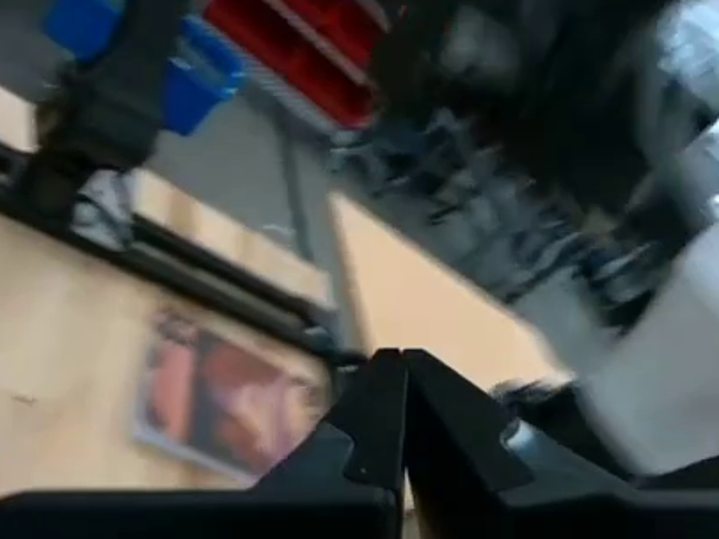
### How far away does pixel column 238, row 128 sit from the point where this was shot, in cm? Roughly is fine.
About 305 centimetres.

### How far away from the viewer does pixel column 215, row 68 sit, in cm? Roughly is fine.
About 201 centimetres.

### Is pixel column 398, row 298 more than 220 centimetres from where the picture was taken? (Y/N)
N.

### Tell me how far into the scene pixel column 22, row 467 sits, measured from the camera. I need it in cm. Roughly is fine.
About 38 centimetres.

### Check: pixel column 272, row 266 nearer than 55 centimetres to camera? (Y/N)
N.

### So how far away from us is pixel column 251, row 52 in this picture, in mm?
About 3129 millimetres.

